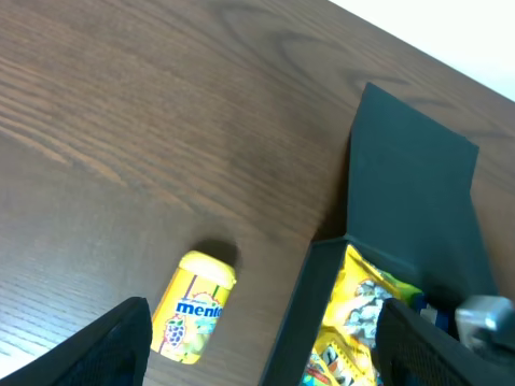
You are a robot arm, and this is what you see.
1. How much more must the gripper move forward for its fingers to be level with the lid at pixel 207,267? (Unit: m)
Approx. 0.185 m.
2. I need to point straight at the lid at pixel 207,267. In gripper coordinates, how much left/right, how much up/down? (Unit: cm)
Shift 4.9 cm to the left and 12.8 cm down.
